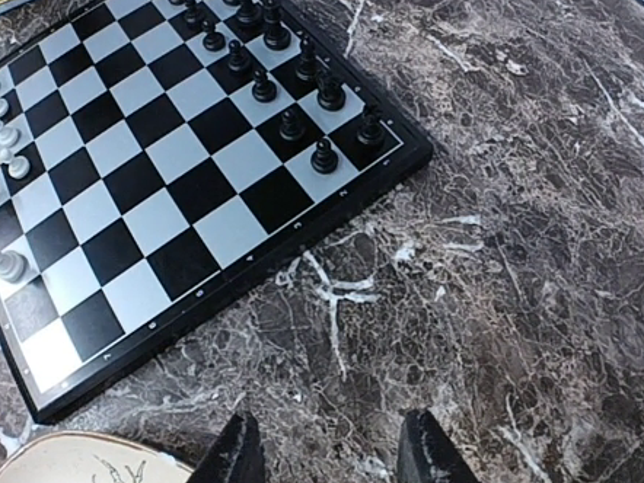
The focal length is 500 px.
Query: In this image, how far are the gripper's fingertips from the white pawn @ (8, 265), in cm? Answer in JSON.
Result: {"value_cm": 25.0}
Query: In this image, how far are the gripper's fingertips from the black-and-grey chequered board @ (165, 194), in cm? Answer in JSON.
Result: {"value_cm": 21.8}
